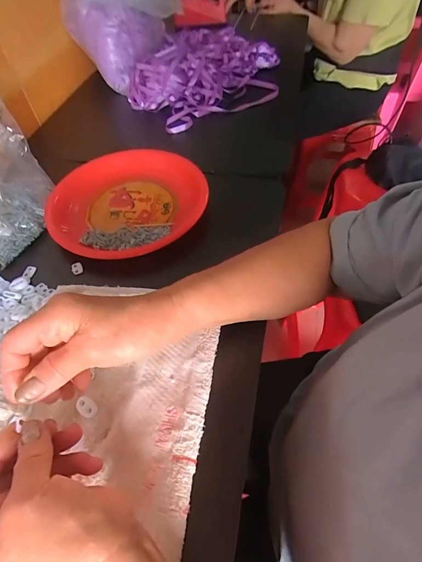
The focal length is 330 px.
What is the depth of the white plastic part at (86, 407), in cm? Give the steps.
Edge pixels: (78, 399), (94, 415)
Actual span ~ 2.2 cm
Span in pixels = sqrt((94 - 78)**2 + (415 - 399)**2) = 23 px
Depth = focal length * actual span / span in pixels = 330 * 2.2 / 23 = 31.6 cm
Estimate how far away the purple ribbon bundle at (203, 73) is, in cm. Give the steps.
Edge pixels: (128, 99), (273, 48)
Actual span ~ 32.9 cm
Span in pixels = sqrt((273 - 128)**2 + (99 - 48)**2) = 154 px
Depth = focal length * actual span / span in pixels = 330 * 32.9 / 154 = 70.5 cm
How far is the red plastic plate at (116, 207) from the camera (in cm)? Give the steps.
Edge pixels: (44, 221), (208, 187)
Actual span ~ 24.0 cm
Span in pixels = sqrt((208 - 44)**2 + (221 - 187)**2) = 167 px
Depth = focal length * actual span / span in pixels = 330 * 24.0 / 167 = 47.4 cm
